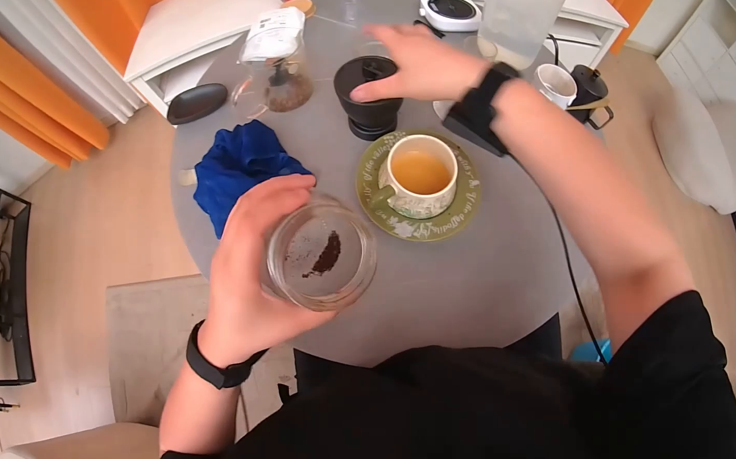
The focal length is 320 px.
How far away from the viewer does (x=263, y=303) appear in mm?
202

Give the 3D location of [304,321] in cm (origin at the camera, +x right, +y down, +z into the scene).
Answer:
(-4.6, 6.7, 22.3)

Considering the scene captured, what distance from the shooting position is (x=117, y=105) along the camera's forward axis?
109.4 centimetres

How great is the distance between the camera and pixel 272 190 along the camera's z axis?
20.3 centimetres

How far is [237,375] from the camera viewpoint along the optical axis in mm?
236

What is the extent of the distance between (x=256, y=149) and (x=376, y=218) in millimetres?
186

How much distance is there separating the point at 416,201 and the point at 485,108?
15.7cm

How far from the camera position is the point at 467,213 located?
0.400 meters

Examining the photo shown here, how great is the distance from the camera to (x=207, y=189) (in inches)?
14.80

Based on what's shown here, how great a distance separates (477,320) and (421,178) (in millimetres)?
196

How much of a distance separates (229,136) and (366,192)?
8.22 inches

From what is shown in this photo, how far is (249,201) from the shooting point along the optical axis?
0.193 meters

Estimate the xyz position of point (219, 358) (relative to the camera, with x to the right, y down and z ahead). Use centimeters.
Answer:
(-11.7, 10.0, 21.8)

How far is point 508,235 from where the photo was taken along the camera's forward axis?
420mm

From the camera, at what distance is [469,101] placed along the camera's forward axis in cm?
24.6

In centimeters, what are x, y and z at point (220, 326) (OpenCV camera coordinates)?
(-10.6, 6.8, 20.6)
